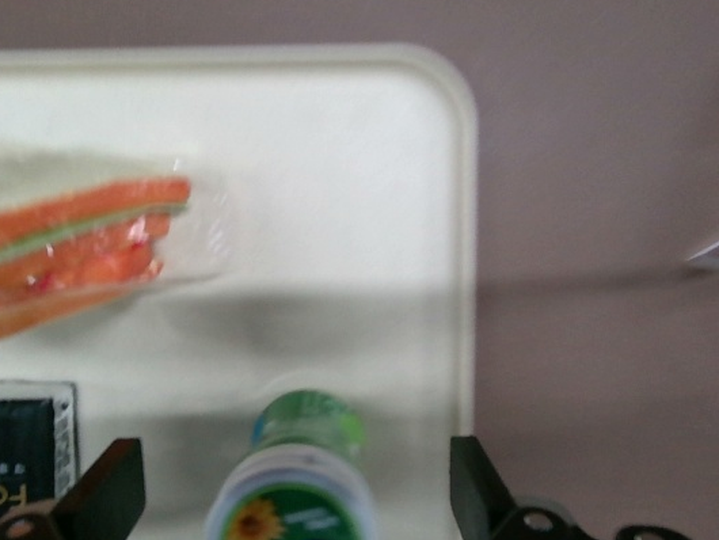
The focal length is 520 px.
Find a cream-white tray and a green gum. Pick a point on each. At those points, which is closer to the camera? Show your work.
Cream-white tray: at (343, 179), depth ~ 23.7 cm
Green gum: at (299, 506), depth ~ 16.1 cm
Compare the depths: 16.1 < 23.7
Answer: green gum
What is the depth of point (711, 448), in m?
0.246
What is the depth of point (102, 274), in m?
0.200
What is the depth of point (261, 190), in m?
0.238
